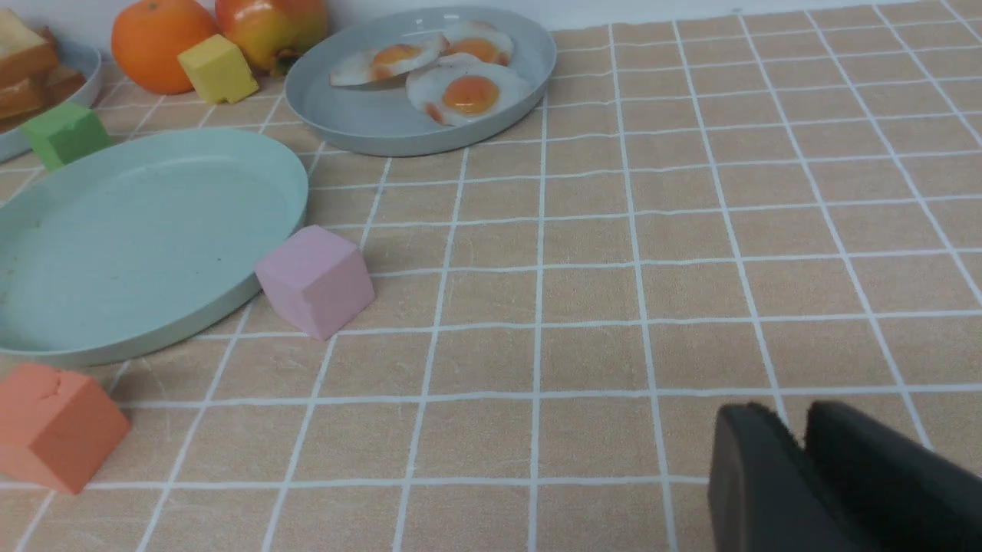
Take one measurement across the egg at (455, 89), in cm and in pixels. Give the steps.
Real span ≈ 7.3 cm
Edges: (412, 105), (512, 70)
Apparent span = √((512 - 412)² + (105 - 70)²) = 106 px
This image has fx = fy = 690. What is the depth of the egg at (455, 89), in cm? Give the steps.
Depth = focal length × real span / apparent span = 690 × 7.3 / 106 = 47.5 cm
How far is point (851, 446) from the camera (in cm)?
9.5
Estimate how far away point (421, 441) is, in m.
0.28
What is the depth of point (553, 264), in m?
0.35
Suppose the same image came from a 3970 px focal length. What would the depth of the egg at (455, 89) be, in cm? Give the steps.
Depth = focal length × real span / apparent span = 3970 × 7.3 / 106 = 273.4 cm
